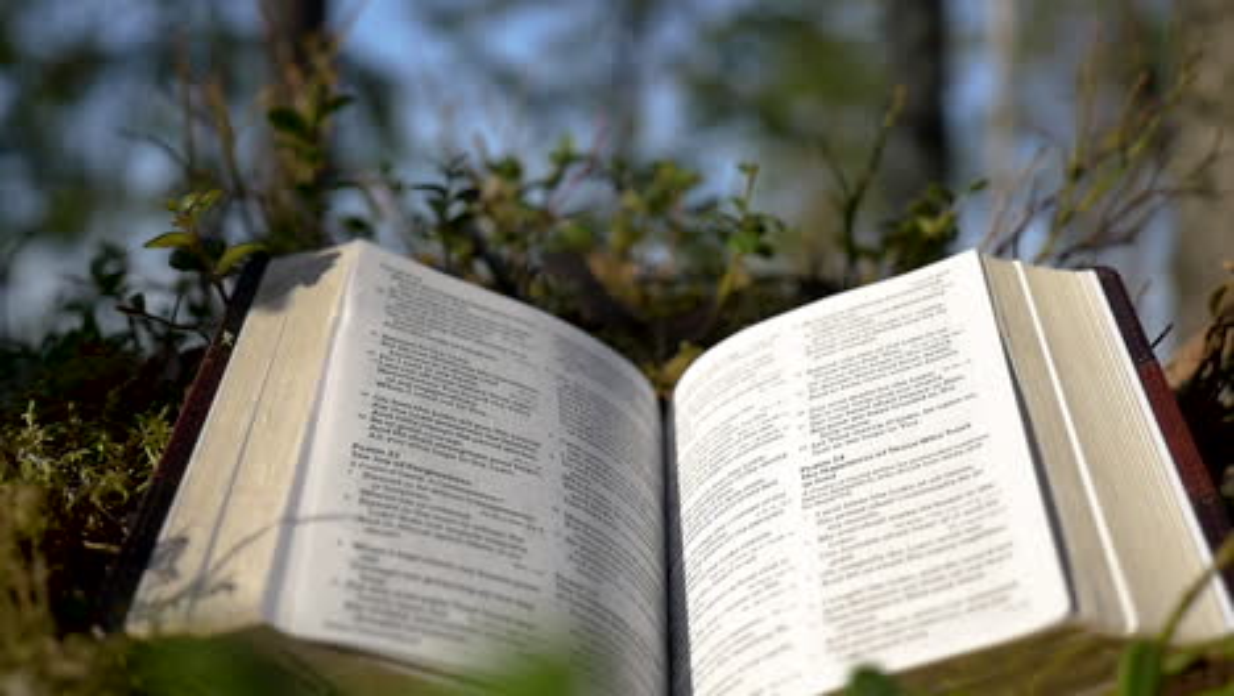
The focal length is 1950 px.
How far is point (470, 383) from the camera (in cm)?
94.4
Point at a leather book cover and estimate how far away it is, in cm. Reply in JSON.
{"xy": [177, 454], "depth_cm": 87.0}
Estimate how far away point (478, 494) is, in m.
0.885
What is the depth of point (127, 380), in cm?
102.1
